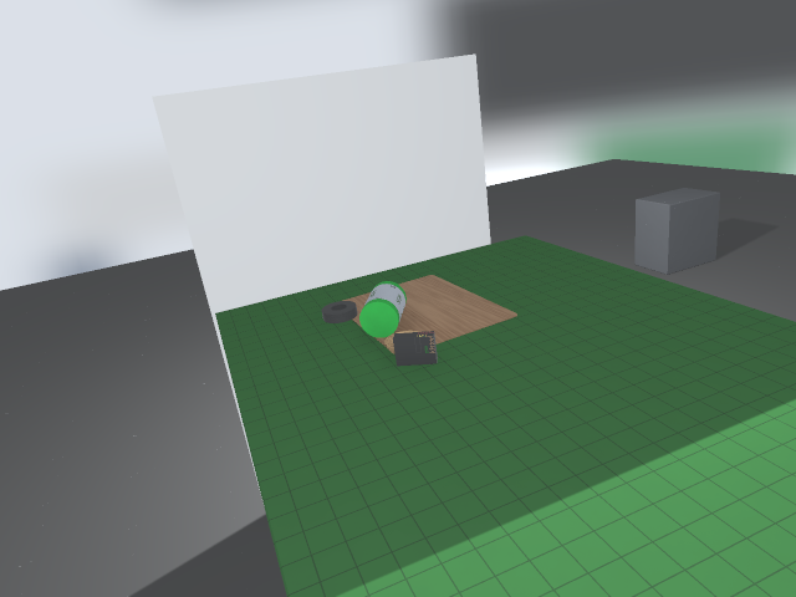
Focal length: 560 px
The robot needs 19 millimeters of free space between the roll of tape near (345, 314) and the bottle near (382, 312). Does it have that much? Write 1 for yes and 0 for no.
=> 1
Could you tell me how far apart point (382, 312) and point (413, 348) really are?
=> 125 millimeters.
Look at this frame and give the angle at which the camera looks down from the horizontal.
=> 21°.
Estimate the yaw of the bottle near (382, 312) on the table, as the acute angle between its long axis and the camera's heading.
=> 12°.
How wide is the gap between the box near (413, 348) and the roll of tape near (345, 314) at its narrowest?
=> 215 millimeters.
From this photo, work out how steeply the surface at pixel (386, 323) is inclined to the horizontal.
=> 90°.
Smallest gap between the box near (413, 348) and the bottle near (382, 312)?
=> 88 millimeters.
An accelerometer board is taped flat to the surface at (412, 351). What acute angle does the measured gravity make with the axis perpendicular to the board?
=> 90°.
